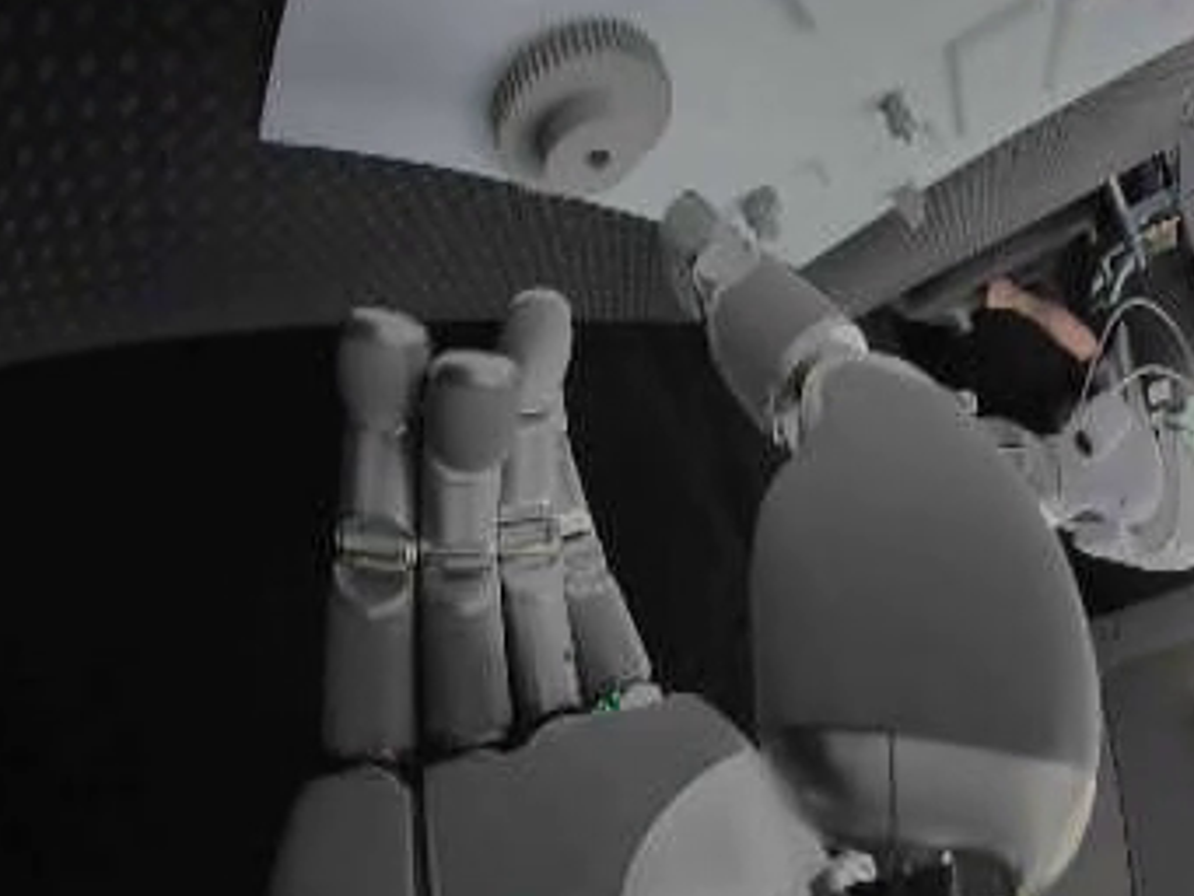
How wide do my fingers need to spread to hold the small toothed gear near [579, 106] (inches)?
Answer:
About 2.1 in.
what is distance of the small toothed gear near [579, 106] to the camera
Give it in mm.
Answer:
Maybe 126 mm.
